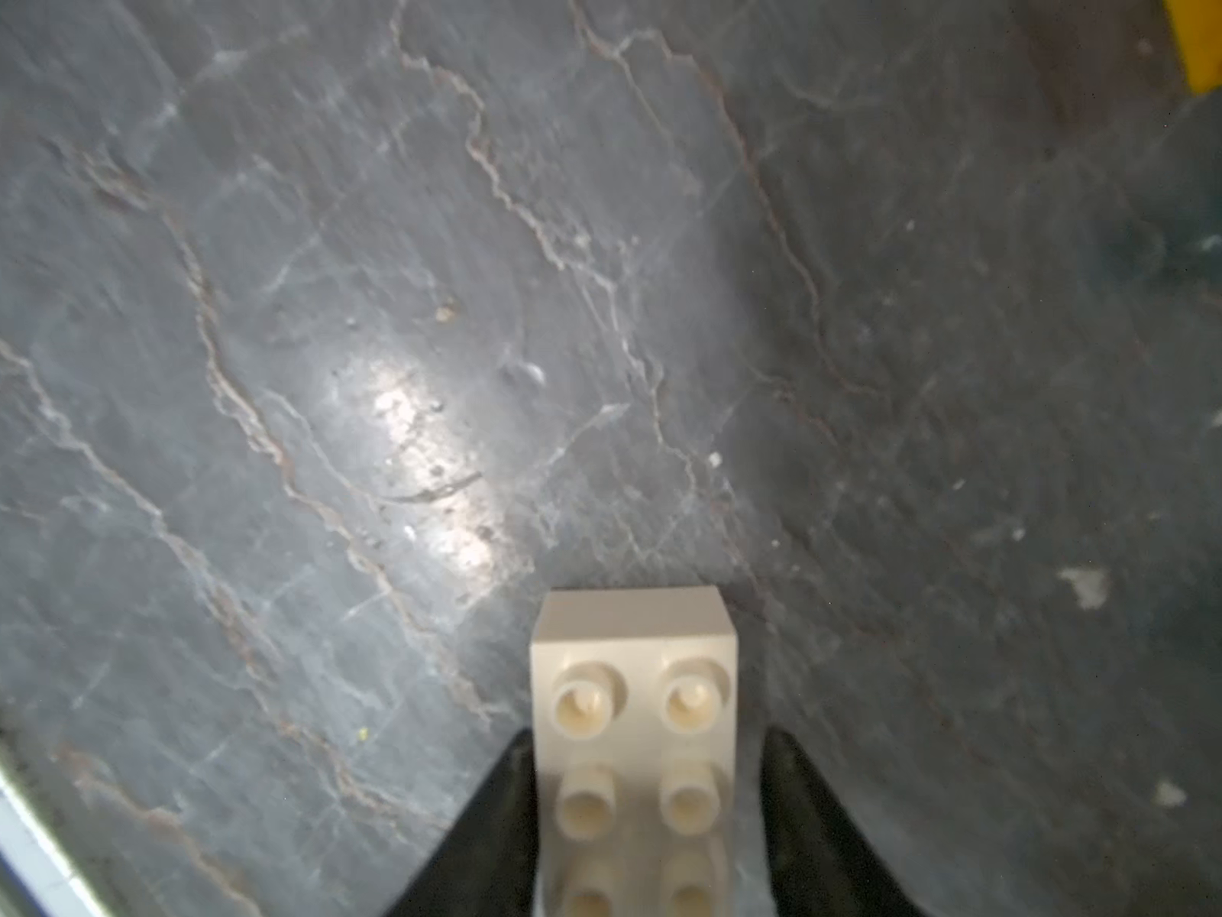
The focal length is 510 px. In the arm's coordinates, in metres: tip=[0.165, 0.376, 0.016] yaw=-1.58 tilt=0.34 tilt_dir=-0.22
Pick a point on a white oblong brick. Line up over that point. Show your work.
White oblong brick: at (634, 697)
Going straight down, the gripper lands at: (662, 752)
Error right in the image ≈ -0.005 m
Error up in the image ≈ 0.020 m
Image right, in the arm's axes = (cos(yaw), sin(yaw)) = (cos(-1.58), sin(-1.58)) = (-0.009, -1.000)
Image up, in the arm's axes = (-sin(yaw), cos(yaw)) = (1.000, -0.009)
Move = error right × image right + error up × image up = -0.005 × (-0.009, -1.000) + 0.020 × (1.000, -0.009) = (0.020, 0.005) m
Goal = tip + move = (0.165, 0.376) + (0.020, 0.005) = (0.185, 0.381) m
Length of the move = √(0.020² + 0.005²) = 0.021 m
Lined up to begin with (within 0.02 m)? 0.021 ≥ 0.02, so no
